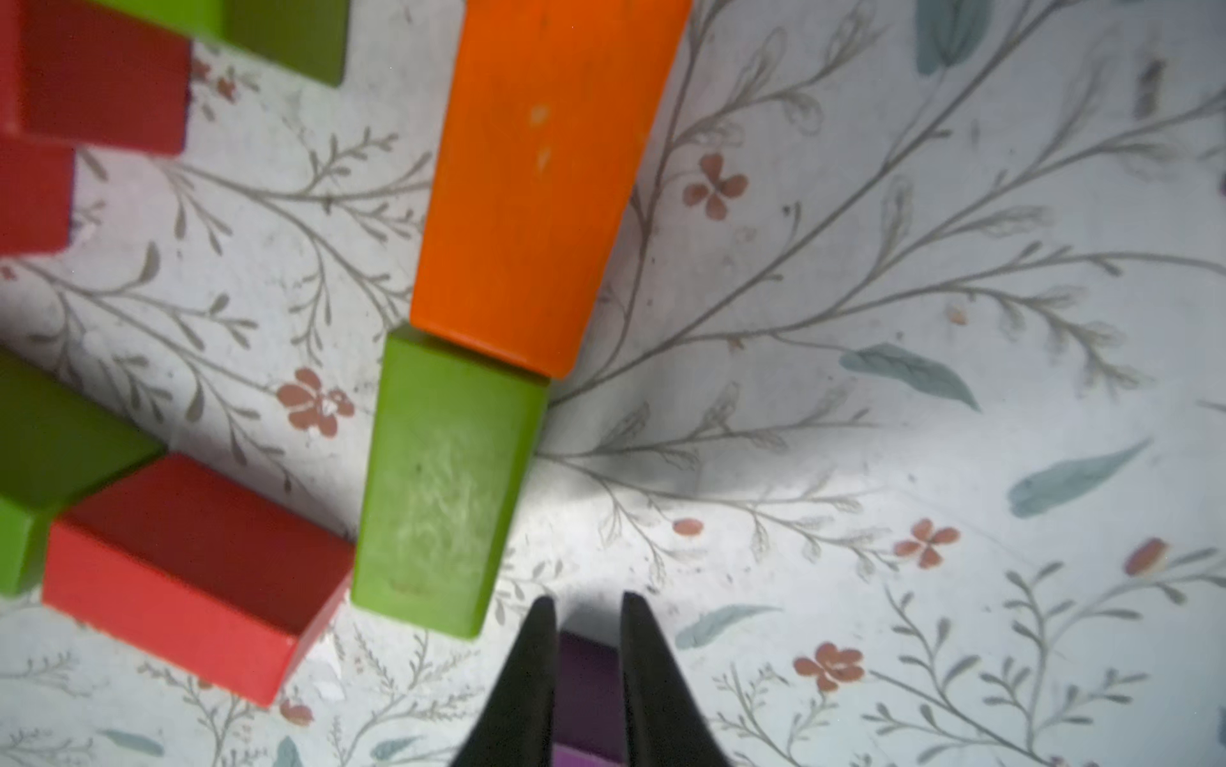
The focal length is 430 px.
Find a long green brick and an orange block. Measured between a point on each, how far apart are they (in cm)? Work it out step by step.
Long green brick: pixel (295, 33), depth ≈ 7.3 cm
Orange block: pixel (559, 65), depth ≈ 6.0 cm
Difference in the image plane ≈ 4.8 cm
Depth difference = 7.3 − 6.0 = 1.3 cm
Straight-line distance = √(difference in the image plane² + depth difference²) = √(4.8² + 1.3²) = 5.0 cm
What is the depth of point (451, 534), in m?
0.087
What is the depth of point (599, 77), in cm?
6.1
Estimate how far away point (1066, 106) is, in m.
0.082
